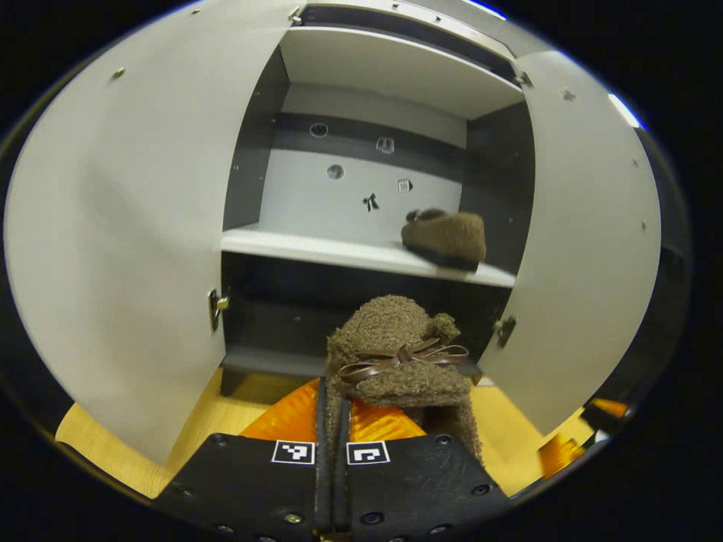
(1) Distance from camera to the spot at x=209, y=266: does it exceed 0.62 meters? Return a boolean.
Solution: False
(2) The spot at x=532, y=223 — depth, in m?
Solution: That's 0.319 meters.
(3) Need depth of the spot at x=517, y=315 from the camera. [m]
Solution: Close to 0.333 meters.
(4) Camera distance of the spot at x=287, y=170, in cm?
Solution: Roughly 50.0 centimeters from the viewpoint.
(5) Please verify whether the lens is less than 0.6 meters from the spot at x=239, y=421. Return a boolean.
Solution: True
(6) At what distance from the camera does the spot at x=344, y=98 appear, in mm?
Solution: The depth is 442 millimeters.
